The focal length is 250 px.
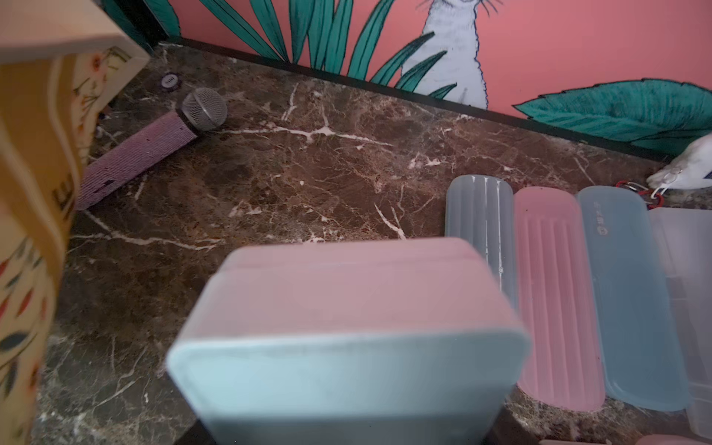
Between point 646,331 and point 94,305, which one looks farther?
point 94,305

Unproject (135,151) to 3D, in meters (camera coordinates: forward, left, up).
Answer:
(0.333, 0.290, 0.096)

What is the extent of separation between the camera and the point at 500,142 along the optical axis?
1.139 ft

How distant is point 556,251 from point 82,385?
0.55 meters

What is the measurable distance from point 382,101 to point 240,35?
28.2cm

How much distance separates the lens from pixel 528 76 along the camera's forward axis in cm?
33.4

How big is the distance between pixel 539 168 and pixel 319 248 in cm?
37.9

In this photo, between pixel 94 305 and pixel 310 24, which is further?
pixel 310 24

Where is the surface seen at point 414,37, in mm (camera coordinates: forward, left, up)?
(341, -84, 244)

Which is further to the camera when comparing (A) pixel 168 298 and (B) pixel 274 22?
(B) pixel 274 22

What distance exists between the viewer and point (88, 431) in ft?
0.87

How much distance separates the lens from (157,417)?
0.870 ft

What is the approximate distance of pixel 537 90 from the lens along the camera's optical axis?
345mm

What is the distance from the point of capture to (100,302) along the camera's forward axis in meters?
0.31

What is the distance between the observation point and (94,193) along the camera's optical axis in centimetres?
33.2

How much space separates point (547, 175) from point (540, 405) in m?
0.25

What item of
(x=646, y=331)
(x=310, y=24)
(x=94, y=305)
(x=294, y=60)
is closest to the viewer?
(x=646, y=331)

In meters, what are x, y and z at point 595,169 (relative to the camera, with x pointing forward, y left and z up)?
(0.328, -0.320, 0.073)

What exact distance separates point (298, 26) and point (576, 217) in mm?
450

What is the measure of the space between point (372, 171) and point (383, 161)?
0.83 inches

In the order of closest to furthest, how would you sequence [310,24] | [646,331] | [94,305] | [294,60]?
[646,331] → [94,305] → [310,24] → [294,60]

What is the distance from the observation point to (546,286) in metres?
0.27

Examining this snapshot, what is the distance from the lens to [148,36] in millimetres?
472
